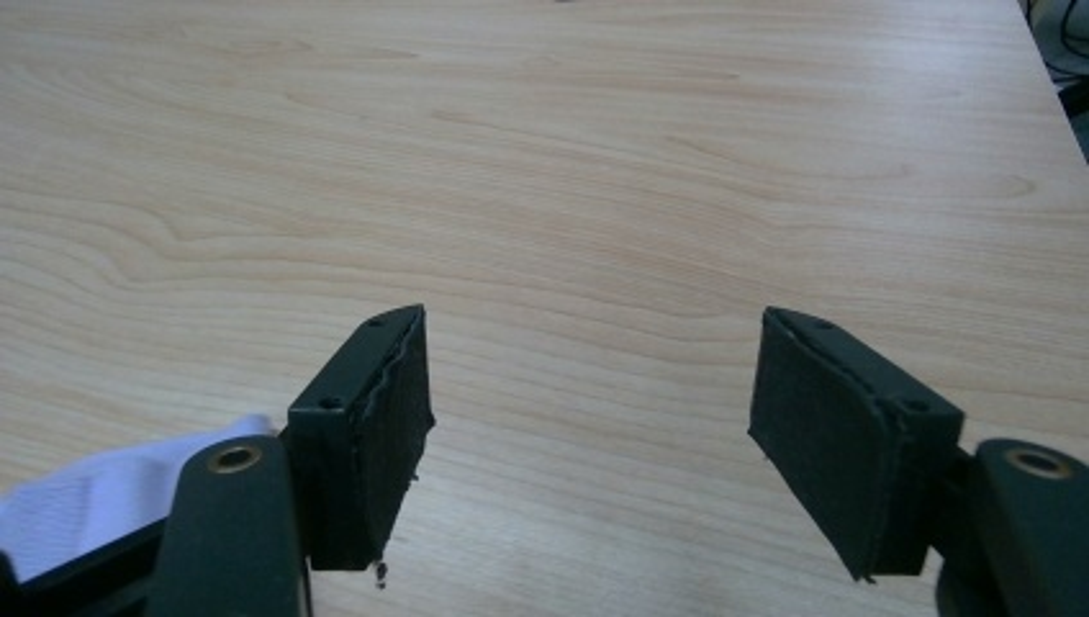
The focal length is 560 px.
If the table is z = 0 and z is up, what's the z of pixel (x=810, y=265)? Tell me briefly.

Its height is 0.0 centimeters.

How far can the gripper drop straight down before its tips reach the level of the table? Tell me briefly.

The drop is 5.8 centimeters.

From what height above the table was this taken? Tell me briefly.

The camera is at 15.0 centimeters.

